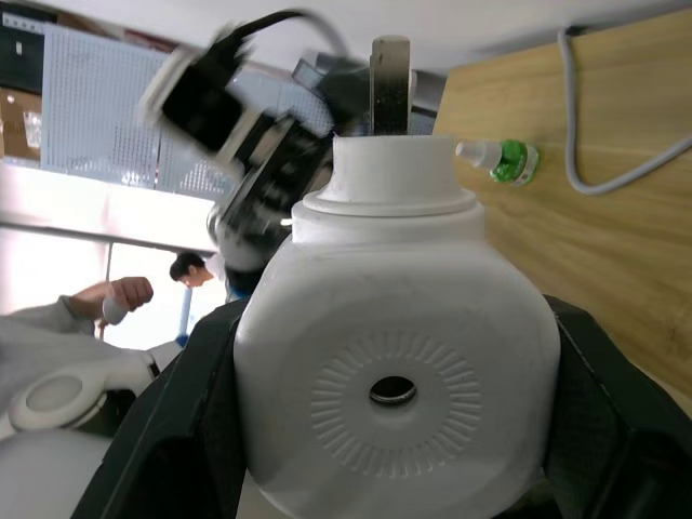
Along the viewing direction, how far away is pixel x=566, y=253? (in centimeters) Roughly 39.3 centimeters.
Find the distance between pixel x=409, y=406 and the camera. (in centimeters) Roughly 7.6 centimeters.
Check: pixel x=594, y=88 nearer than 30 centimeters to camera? No.
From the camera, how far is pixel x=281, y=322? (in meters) Roughly 0.068 meters.
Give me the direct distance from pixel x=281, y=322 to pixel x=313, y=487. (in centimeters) Roughly 3.3 centimeters.
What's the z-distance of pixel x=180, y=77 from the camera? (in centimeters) Roughly 21.8 centimeters.
